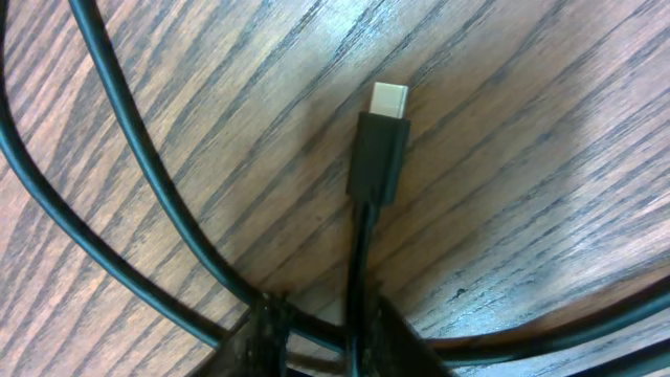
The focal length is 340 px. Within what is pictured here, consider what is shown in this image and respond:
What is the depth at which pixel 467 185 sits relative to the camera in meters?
0.083

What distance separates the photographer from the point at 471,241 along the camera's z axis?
8.7cm

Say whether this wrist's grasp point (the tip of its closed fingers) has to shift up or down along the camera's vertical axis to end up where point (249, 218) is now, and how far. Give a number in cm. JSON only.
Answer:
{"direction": "up", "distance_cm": 2.6}

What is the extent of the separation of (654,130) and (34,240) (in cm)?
17.6

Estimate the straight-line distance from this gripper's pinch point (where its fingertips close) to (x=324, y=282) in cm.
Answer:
0.8

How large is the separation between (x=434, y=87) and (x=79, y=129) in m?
0.099

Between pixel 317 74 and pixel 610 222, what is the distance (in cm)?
7.8

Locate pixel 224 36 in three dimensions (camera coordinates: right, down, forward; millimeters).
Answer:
(-26, -37, 83)

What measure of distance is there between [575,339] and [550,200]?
39mm

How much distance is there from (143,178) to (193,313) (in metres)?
0.045

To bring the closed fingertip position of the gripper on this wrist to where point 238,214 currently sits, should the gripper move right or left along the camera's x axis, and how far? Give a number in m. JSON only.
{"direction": "left", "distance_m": 0.026}

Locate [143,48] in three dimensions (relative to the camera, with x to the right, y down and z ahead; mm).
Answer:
(-49, -36, 88)

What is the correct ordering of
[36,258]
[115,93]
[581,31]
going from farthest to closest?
[36,258] → [115,93] → [581,31]

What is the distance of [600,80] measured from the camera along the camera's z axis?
73 mm

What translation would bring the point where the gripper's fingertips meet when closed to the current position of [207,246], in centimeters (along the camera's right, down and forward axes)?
(-3.6, -1.7, 0.5)

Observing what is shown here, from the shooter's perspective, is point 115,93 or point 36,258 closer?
point 115,93

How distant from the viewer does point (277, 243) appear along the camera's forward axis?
9.6 centimetres

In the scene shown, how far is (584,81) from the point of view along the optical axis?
0.073m

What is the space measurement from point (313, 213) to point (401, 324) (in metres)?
0.036

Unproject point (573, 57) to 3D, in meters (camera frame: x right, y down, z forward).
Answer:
(0.052, -0.028, 0.072)

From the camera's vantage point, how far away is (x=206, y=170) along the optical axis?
0.094 m

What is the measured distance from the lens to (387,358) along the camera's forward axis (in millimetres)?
69

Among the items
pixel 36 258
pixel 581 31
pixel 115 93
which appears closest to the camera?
pixel 581 31

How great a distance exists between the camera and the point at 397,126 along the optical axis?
78mm

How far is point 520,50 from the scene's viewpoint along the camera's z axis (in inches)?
2.90

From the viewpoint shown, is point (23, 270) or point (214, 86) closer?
point (214, 86)
